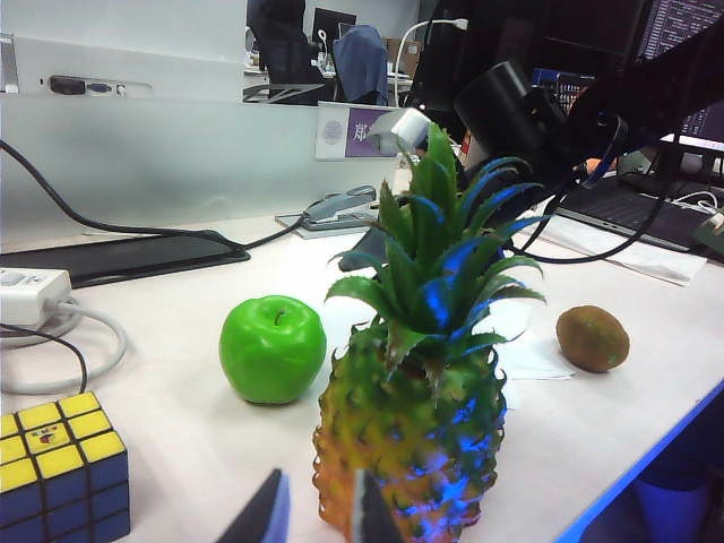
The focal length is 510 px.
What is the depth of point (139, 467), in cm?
32.1
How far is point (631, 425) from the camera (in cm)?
42.3
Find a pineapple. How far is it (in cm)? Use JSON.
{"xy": [413, 402], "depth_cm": 23.8}
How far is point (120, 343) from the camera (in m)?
0.414
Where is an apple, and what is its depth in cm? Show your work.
Pixel: (273, 342)
Endpoints: (273, 295), (273, 403)
Span in pixels = 403 - 295 = 108 px
Physical span ≈ 8.0 cm
Depth = focal length × physical span / span in pixels = 510 × 8.0 / 108 = 37.8 cm
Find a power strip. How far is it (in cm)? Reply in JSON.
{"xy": [31, 293], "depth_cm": 40.9}
